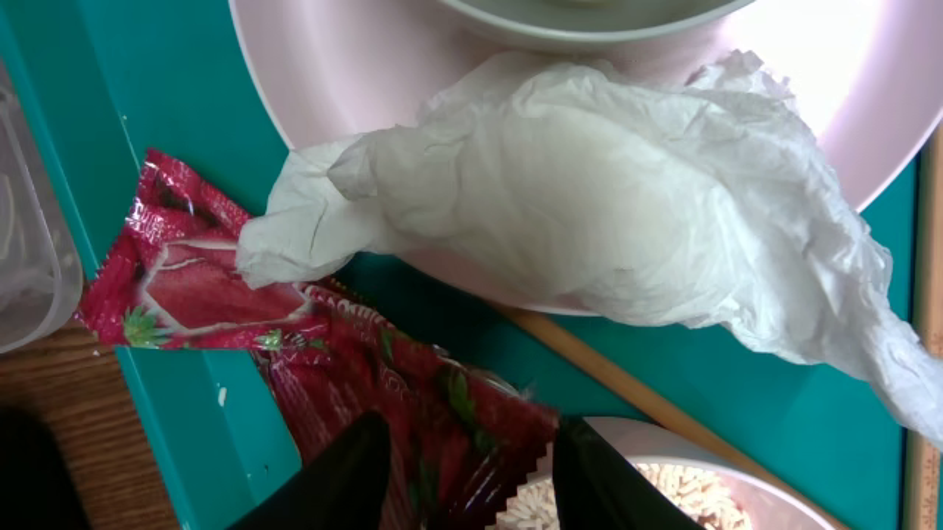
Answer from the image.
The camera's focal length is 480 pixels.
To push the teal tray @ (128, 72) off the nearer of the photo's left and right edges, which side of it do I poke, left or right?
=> right
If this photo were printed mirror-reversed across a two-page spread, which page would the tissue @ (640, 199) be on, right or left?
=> left
